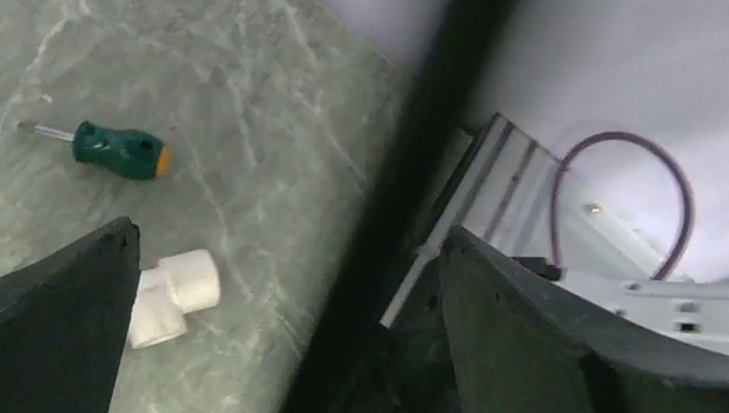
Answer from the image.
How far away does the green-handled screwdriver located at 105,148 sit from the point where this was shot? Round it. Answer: Around 38 centimeters.
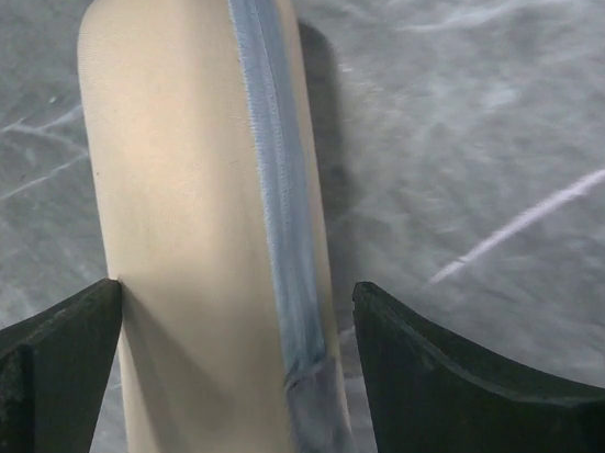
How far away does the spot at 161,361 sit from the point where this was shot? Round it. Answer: Around 14 centimeters.
